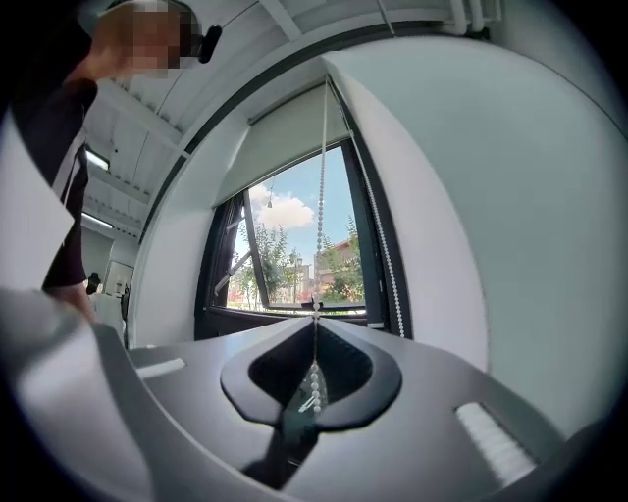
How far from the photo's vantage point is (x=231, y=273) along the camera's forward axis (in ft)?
2.251

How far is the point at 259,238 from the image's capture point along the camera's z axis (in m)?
0.803

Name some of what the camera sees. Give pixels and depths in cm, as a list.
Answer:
- roller blind (293, 132): 57.2 cm

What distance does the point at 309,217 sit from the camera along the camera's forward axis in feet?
2.231

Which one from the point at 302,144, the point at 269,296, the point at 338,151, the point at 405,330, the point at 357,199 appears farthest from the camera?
the point at 269,296

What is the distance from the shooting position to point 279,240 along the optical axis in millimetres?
747

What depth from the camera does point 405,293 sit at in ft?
0.772

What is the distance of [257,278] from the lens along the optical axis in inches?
32.18

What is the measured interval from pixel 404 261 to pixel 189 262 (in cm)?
75.9

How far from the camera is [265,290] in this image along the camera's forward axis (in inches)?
31.33

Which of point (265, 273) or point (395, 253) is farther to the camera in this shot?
point (265, 273)

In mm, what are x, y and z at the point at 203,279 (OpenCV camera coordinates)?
(-506, 136, 551)

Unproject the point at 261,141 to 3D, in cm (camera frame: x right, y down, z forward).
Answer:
(-31.9, -60.6, 69.4)

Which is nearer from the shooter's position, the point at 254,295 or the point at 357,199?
the point at 357,199

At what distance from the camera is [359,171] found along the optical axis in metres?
0.405

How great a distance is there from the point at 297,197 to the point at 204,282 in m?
0.589

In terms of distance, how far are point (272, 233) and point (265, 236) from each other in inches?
2.02

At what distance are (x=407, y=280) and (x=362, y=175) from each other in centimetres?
31.7
